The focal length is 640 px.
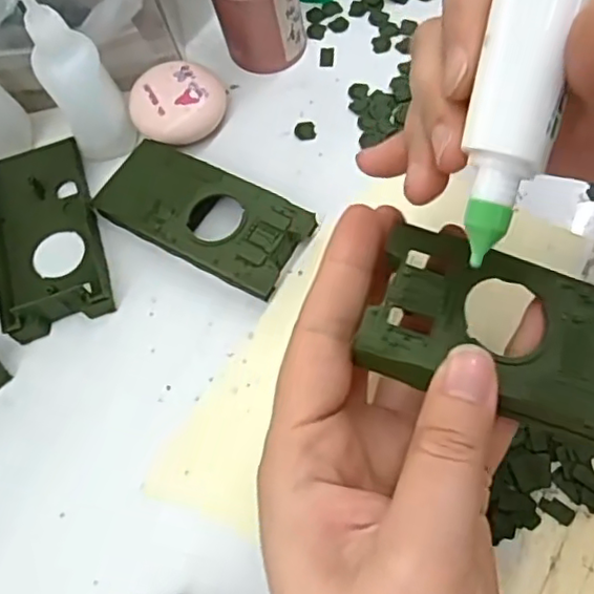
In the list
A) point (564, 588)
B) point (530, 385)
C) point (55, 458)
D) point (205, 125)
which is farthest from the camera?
point (205, 125)

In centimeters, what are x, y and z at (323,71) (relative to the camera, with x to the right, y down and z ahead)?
(1.6, -12.8, 35.9)

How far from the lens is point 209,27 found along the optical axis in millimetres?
382

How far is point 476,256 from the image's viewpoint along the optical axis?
0.532 feet

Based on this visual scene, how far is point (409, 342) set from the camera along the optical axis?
181 mm

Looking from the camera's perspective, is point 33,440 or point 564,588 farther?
point 33,440

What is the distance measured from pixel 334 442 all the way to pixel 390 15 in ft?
0.934

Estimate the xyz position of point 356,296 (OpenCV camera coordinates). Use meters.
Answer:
(0.018, 0.000, 0.188)

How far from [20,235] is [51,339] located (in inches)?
2.42

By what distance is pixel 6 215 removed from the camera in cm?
35.0

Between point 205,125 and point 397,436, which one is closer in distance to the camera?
point 397,436

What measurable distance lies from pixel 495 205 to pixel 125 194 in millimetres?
219

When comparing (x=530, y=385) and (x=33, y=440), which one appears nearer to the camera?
(x=530, y=385)

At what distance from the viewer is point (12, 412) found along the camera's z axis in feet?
1.017

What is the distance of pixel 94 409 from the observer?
305mm

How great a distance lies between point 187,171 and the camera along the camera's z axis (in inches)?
12.83

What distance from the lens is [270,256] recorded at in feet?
0.973

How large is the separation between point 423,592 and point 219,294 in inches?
7.70

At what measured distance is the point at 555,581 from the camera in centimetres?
24.7

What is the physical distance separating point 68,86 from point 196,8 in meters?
0.117

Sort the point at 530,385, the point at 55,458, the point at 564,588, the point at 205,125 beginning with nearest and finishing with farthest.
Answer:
the point at 530,385 → the point at 564,588 → the point at 55,458 → the point at 205,125

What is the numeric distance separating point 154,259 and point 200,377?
2.56 inches

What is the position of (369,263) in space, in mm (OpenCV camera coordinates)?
(22, -10, 191)
